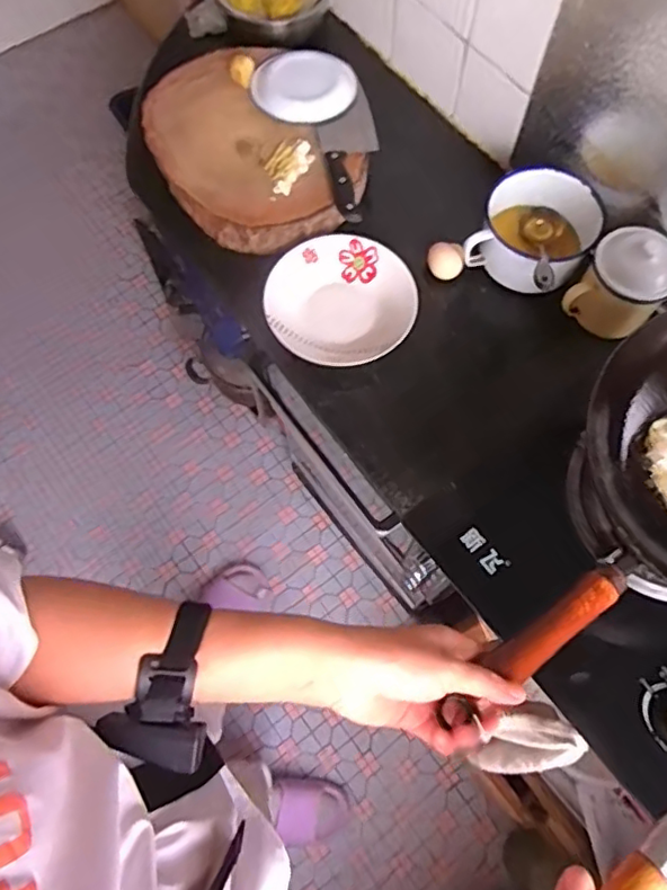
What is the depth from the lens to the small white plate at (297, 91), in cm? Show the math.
Edges: (249, 87), (359, 87)
Actual size parallel to the image plane ≈ 15.5 cm
Size in the image = 359 − 249 = 110 px
Focal length ≈ 640 px
Distance from the camera = focal length × actual size ÷ size in the image = 640 × 15.5 ÷ 110 = 90.2 cm
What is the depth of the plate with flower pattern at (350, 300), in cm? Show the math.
Edges: (262, 300), (419, 300)
Actual size parallel to the image plane ≈ 20.4 cm
Size in the image = 419 − 262 = 157 px
Distance from the camera = focal length × actual size ÷ size in the image = 640 × 20.4 ÷ 157 = 83.2 cm
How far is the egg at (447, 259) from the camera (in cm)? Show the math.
Edges: (445, 242), (445, 282)
Actual size parallel to the image plane ≈ 5.4 cm
Size in the image = 282 − 242 = 40 px
Distance from the camera = focal length × actual size ÷ size in the image = 640 × 5.4 ÷ 40 = 86.4 cm
